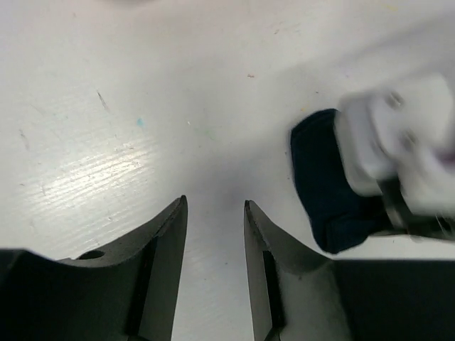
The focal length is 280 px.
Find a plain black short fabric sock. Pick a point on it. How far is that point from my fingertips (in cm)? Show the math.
Where the fingertips would meet: at (215, 205), depth ≈ 14.9 cm
Plain black short fabric sock: at (343, 217), depth ≈ 25.8 cm
Forward = object depth - fingertip depth = 25.8 - 14.9 = 10.9 cm
Right of the fingertips ≈ 11.5 cm
Down from the fingertips ≈ 2.4 cm
Distance = √(forward² + right² + down²) = √(10.9² + 11.5² + 2.4²) = 16.0 cm
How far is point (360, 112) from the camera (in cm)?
12.1
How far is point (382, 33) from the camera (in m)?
0.273
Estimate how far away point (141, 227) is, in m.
0.101
